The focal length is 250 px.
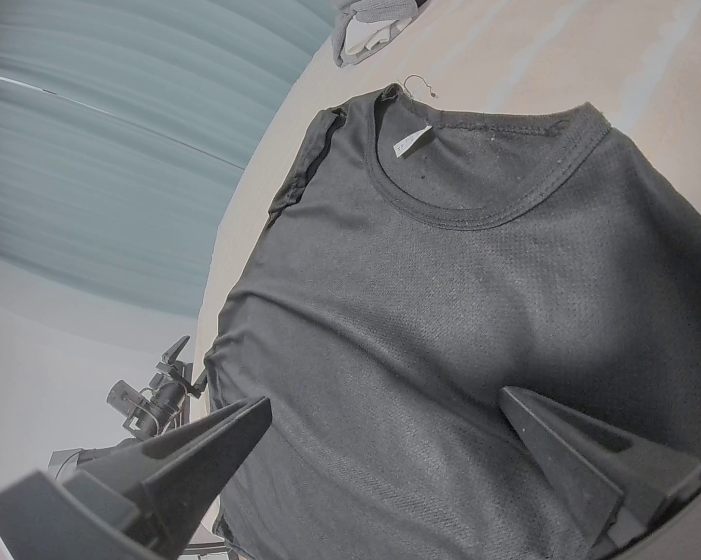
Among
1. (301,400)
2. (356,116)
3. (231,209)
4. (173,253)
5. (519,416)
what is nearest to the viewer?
(519,416)

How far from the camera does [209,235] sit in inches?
71.75

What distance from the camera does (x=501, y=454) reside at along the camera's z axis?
7.1cm

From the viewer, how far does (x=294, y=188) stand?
0.319 m

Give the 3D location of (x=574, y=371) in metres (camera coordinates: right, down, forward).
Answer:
(0.073, 0.031, 0.060)

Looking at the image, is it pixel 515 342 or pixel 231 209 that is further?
pixel 231 209

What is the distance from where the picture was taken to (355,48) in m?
0.287

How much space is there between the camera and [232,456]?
68 millimetres

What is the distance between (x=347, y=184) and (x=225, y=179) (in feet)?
5.438

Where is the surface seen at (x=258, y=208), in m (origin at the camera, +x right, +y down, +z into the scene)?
(-0.208, -0.157, 0.535)

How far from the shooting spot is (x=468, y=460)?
7.9cm

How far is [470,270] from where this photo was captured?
103 millimetres

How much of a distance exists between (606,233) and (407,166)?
12.6 cm

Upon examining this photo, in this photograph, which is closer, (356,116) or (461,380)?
(461,380)

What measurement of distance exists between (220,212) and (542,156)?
197.3cm

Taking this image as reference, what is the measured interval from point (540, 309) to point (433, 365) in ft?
0.171

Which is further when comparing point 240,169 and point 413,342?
point 240,169

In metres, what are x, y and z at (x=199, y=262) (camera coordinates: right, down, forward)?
(-1.302, -0.145, 1.990)

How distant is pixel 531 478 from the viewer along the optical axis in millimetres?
59

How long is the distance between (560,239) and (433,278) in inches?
2.38

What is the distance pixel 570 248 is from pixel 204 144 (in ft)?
5.836

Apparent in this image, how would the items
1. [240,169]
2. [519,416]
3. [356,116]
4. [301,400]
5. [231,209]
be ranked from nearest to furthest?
[519,416]
[301,400]
[356,116]
[231,209]
[240,169]

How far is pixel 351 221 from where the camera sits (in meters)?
0.194
